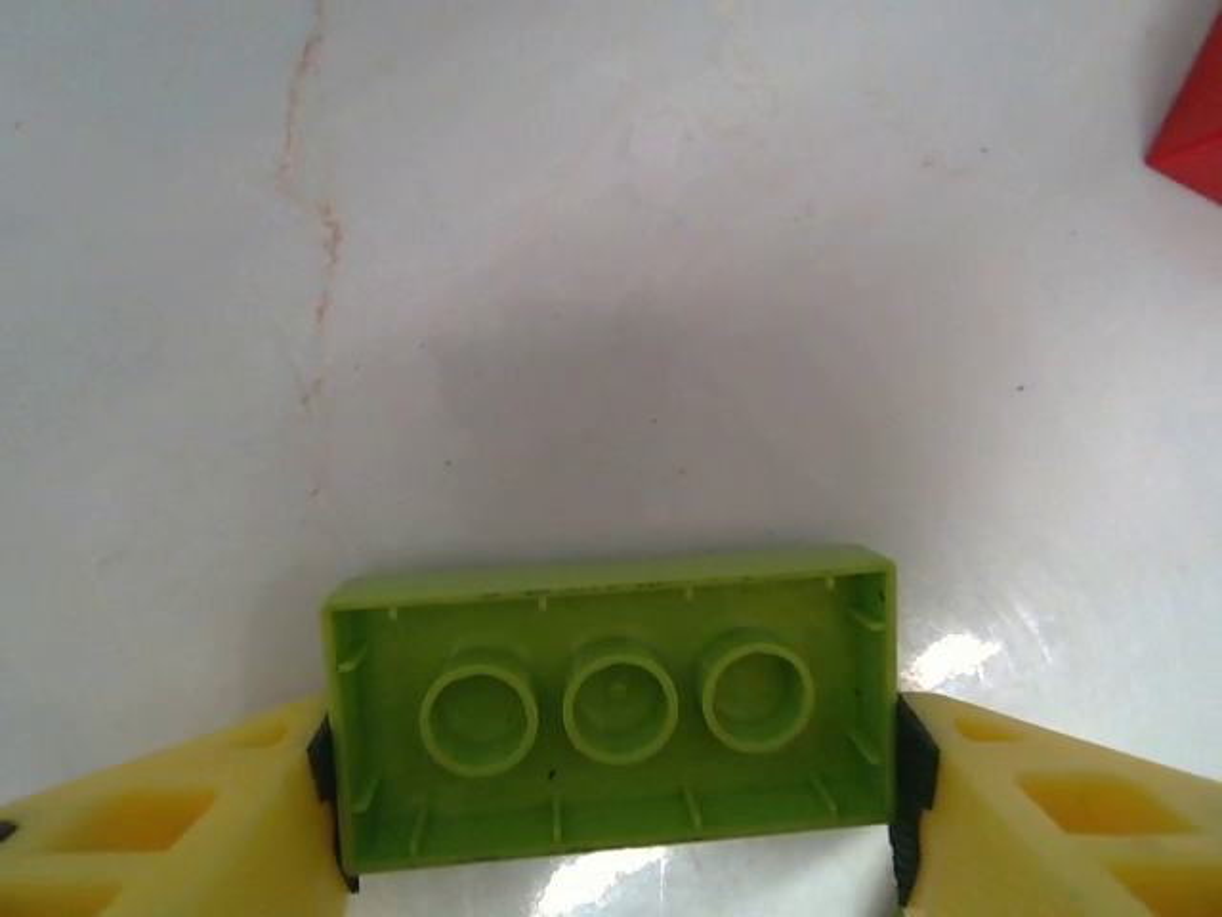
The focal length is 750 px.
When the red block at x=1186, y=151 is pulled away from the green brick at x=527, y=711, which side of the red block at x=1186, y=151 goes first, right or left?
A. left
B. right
B
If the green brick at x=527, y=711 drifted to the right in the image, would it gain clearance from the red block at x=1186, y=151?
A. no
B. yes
A
